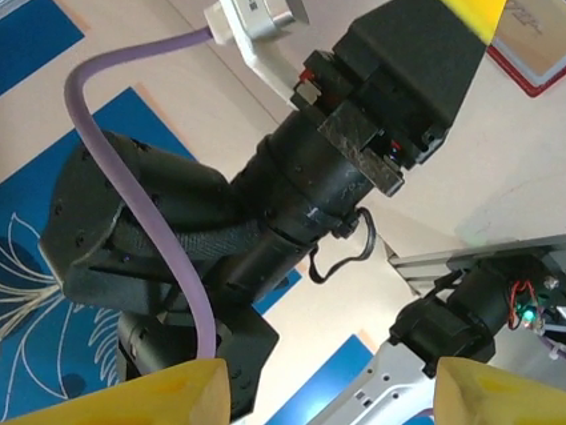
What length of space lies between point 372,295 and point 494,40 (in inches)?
23.21

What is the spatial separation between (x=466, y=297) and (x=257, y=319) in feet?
1.052

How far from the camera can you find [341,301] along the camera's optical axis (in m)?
0.846

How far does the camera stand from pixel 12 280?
0.777 metres

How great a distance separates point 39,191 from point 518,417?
83.4 cm

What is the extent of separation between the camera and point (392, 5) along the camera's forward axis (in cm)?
20.8

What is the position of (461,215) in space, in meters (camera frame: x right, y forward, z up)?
(0.194, 0.555, -0.003)

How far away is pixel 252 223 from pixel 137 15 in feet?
2.383

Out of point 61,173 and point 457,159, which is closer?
point 61,173

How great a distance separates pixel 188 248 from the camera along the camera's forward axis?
225 mm

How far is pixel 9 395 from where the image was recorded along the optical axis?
75.9cm

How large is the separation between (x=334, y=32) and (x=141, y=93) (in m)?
0.449

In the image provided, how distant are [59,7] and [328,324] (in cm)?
66.1

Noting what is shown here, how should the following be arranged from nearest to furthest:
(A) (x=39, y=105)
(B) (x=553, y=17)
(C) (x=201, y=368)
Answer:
(C) (x=201, y=368)
(B) (x=553, y=17)
(A) (x=39, y=105)

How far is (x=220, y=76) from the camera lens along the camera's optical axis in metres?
0.872

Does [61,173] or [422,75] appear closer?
[422,75]

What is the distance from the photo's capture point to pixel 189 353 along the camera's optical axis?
27.5 cm

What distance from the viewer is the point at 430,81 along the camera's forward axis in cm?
20.9

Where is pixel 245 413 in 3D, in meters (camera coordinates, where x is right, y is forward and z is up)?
(-0.020, 0.293, -0.110)

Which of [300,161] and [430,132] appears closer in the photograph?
[430,132]

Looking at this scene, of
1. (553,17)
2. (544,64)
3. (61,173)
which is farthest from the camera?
(544,64)

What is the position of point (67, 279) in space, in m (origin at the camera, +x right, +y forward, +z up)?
(-0.085, 0.215, -0.026)

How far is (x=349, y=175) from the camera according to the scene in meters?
0.239
